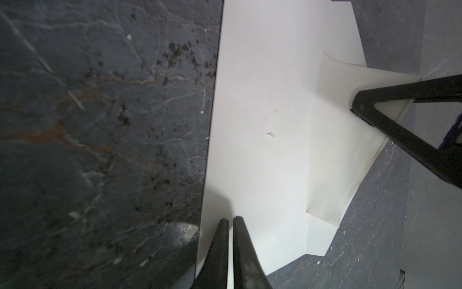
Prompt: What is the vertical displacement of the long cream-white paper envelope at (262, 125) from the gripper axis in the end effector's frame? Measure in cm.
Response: 4.7cm up

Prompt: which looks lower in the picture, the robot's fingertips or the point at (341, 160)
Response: the robot's fingertips

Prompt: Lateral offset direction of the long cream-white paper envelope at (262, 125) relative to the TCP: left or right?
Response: right

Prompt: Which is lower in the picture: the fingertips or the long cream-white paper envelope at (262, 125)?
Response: the fingertips

